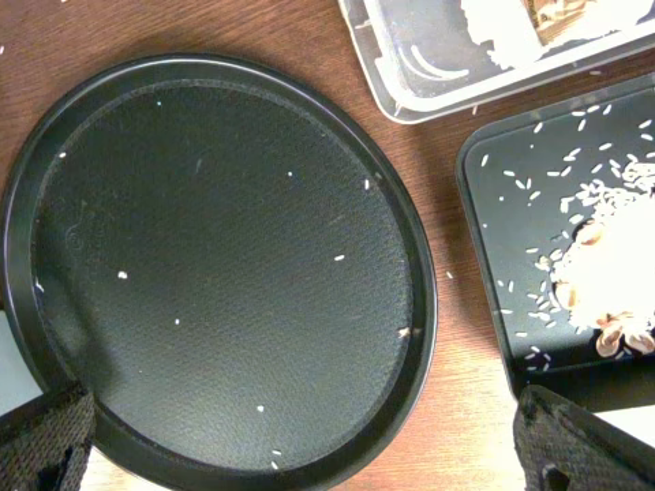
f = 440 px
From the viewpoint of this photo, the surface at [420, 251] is 29.5 cm away.
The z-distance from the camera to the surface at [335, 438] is 35.7 cm.
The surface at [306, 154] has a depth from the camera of 31.1 cm.
